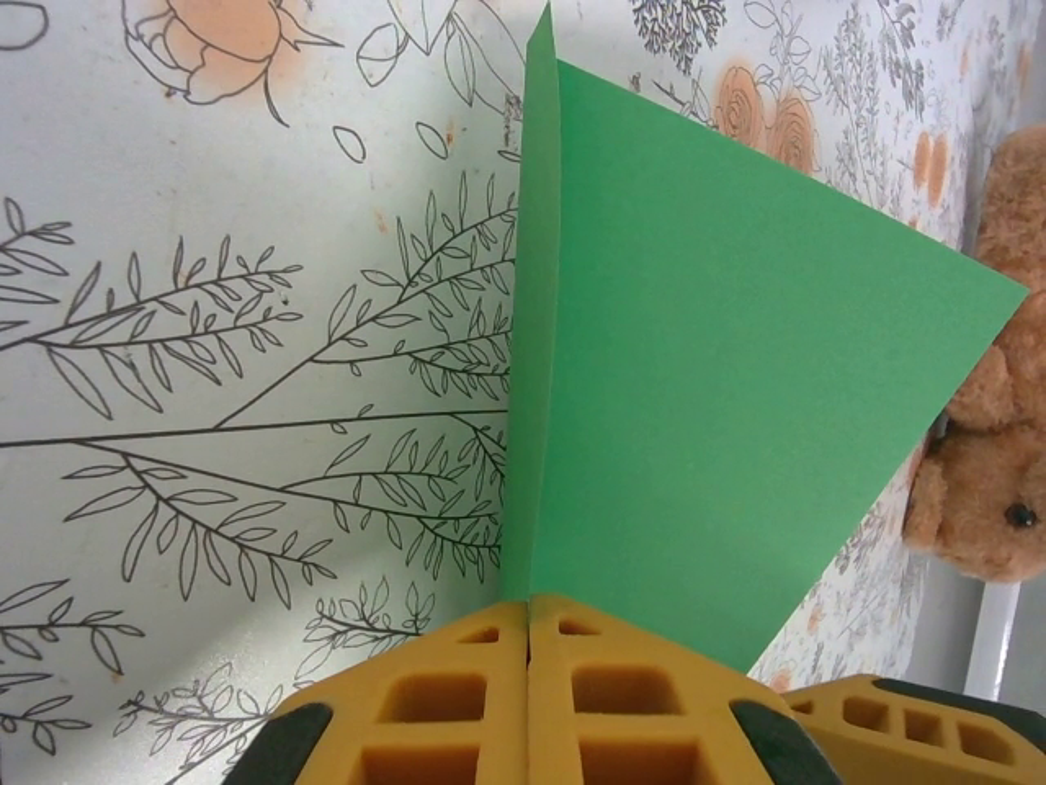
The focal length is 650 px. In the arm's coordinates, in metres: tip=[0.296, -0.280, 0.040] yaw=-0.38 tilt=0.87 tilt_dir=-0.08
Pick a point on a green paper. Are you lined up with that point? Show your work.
Green paper: pixel (739, 342)
Going straight down, the gripper lands at: (399, 568)
Error right in the picture ≈ 0.037 m
Error up in the picture ≈ 0.040 m
Picture right, in the arm's axes = (cos(yaw), sin(yaw)) = (cos(-0.38), sin(-0.38)) = (0.929, -0.371)
Picture up, in the arm's axes = (-sin(yaw), cos(yaw)) = (0.371, 0.929)
Move = error right × picture right + error up × picture up = 0.037 × (0.929, -0.371) + 0.040 × (0.371, 0.929) = (0.049, 0.023) m
Goal = tip + move = (0.296, -0.280) + (0.049, 0.023) = (0.345, -0.257) m
Distance to move = √(0.049² + 0.023²) = 0.054 m
Lined up (within 0.02 m)? 0.054 ≥ 0.02, so no
